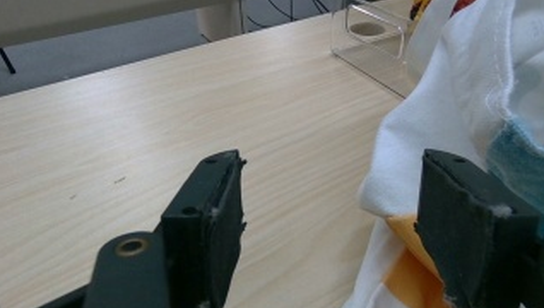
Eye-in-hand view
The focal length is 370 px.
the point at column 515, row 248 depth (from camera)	0.066 metres
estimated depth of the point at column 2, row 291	0.224 metres
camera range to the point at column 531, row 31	0.223 metres
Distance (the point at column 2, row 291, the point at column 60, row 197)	0.074 metres
